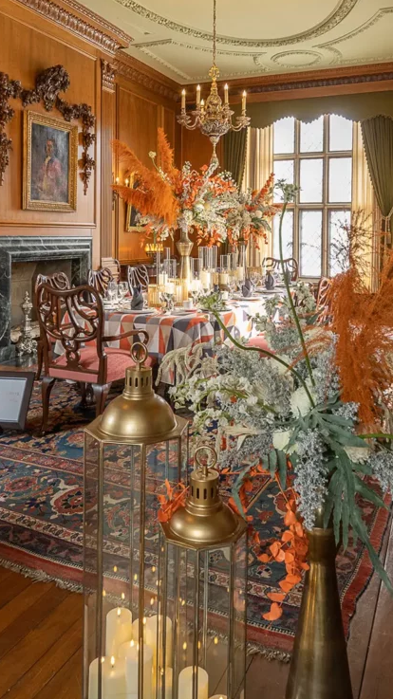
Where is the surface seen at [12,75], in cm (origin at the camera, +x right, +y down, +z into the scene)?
(-172, -256, 632)

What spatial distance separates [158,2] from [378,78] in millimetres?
3431

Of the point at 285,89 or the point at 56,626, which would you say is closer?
the point at 56,626

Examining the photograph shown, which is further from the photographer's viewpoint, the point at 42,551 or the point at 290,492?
the point at 42,551

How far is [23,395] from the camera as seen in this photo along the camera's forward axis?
153 inches

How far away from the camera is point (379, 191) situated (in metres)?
8.83

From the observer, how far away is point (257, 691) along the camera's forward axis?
1653 mm

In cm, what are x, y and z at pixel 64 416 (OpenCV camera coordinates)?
(-87, 45, 432)

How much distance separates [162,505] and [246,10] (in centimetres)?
669

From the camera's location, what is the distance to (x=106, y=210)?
26.5 feet

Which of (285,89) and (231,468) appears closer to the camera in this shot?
(231,468)

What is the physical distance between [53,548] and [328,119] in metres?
8.37

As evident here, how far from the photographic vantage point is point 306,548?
58.2 inches

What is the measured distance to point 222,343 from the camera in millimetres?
1386

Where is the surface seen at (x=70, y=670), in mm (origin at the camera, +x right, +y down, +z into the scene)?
(-337, 860, 1725)

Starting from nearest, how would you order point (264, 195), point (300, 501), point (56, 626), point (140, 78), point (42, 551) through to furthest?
point (300, 501), point (56, 626), point (42, 551), point (264, 195), point (140, 78)

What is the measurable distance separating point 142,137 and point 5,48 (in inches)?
119

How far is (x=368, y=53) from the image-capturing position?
8.20 meters

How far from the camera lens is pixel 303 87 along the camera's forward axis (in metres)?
9.14

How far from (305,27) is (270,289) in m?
3.37

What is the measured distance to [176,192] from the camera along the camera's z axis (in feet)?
15.2

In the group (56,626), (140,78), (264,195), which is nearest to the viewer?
(56,626)

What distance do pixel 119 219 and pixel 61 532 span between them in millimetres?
6325
